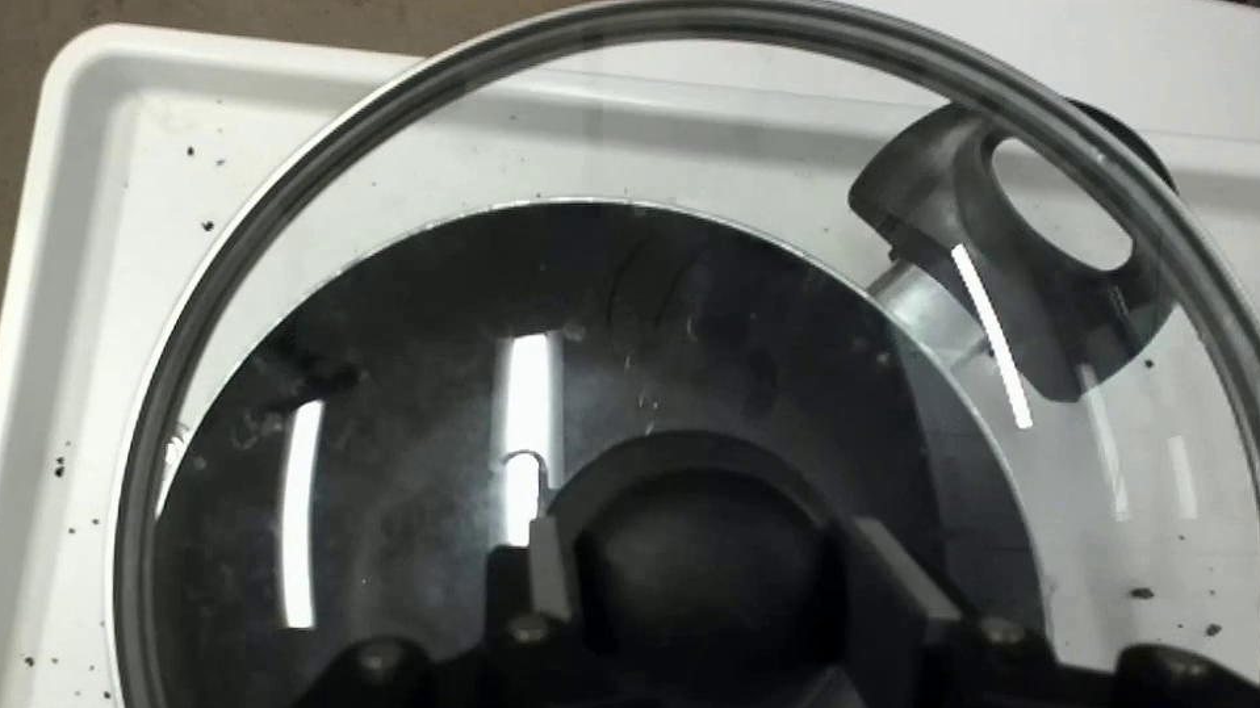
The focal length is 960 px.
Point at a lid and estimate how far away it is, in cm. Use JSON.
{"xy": [1000, 321], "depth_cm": 24.5}
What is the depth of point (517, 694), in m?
0.113
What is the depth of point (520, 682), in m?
0.115
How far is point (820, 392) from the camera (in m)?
0.208
